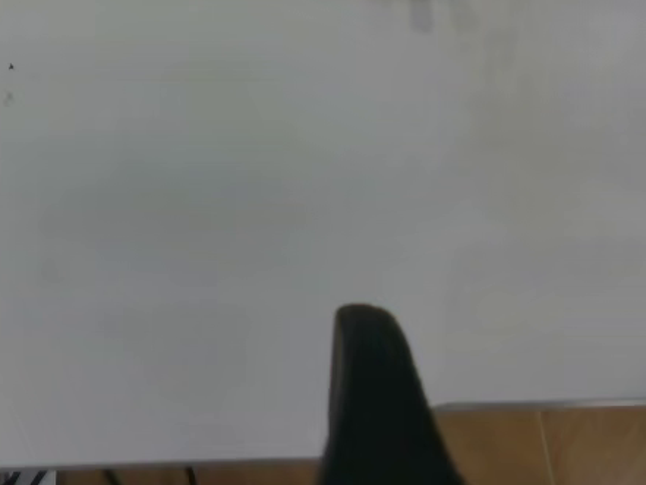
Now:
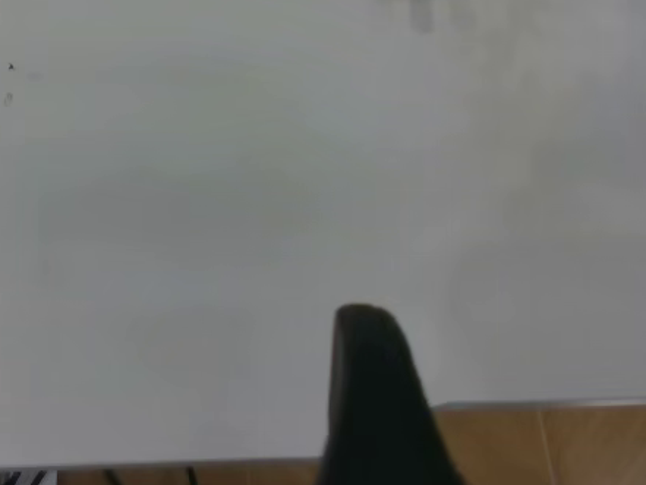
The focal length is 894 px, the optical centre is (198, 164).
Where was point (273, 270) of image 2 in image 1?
[271, 270]
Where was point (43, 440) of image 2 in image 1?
[40, 440]
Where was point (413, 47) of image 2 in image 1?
[413, 48]
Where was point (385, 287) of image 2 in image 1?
[384, 288]
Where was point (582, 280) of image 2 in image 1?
[581, 281]
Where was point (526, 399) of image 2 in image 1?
[525, 400]
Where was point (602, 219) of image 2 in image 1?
[601, 220]
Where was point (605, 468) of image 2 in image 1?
[605, 469]
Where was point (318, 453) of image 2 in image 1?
[318, 453]
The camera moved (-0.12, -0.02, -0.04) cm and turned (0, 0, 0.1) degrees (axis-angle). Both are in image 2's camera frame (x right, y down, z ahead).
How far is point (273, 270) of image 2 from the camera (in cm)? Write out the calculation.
In image 1: (271, 270)
Lens distortion: small
Corrected for the turn = (271, 270) rotated by (0, 0, -0.1) degrees = (271, 270)
Parallax in x = 271 - 273 = -2 px, too small to triangulate
Depth by eye: about 49.1 cm
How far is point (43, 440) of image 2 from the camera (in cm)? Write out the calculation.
In image 1: (40, 440)
Lens distortion: small
Corrected for the turn = (40, 440) rotated by (0, 0, -0.1) degrees = (40, 440)
Parallax in x = 40 - 43 = -3 px, too small to triangulate
Depth by eye: about 45.2 cm
